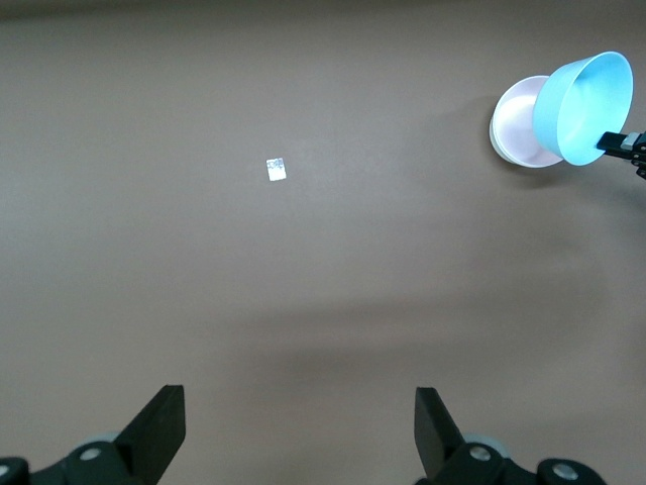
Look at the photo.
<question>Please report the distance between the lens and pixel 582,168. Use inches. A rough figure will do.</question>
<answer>22 in.</answer>
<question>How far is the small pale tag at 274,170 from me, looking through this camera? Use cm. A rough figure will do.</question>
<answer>57 cm.</answer>
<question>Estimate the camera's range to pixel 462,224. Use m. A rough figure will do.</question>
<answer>0.57 m.</answer>
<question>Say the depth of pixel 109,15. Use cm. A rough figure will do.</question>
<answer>57 cm.</answer>
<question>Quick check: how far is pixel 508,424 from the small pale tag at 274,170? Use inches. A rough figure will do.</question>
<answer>20 in.</answer>
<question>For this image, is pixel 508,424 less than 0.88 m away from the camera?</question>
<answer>Yes.</answer>
